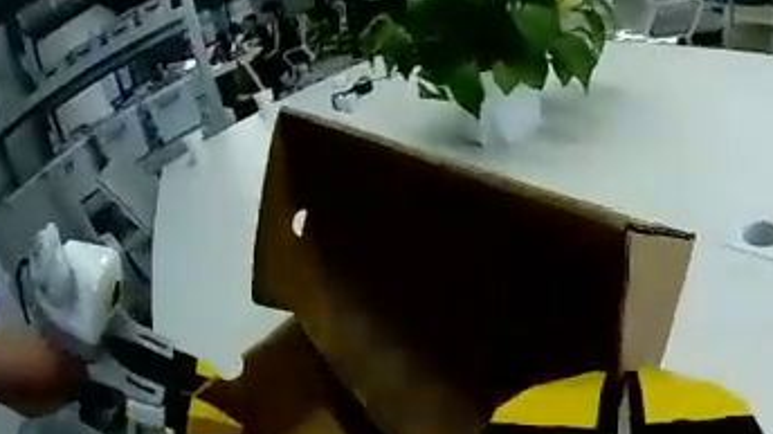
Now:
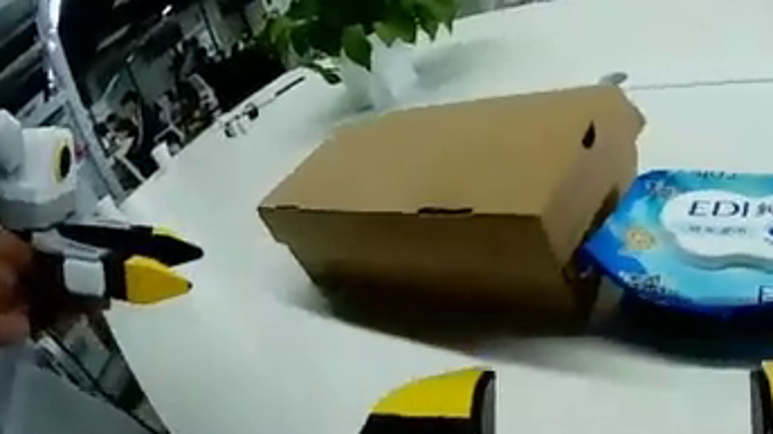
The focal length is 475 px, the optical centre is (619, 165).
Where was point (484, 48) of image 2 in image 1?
[625, 99]
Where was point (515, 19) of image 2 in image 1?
[668, 65]
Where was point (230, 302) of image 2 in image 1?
hidden
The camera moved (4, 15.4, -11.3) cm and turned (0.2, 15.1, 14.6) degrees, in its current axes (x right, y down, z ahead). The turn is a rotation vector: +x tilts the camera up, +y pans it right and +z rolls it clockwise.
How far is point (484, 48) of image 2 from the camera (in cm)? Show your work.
In image 1: (625, 99)
Lens distortion: too large to triangulate
Depth ≈ 89.2 cm
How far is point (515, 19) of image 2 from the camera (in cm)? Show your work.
In image 1: (668, 65)
Lens distortion: too large to triangulate
Depth ≈ 106.6 cm
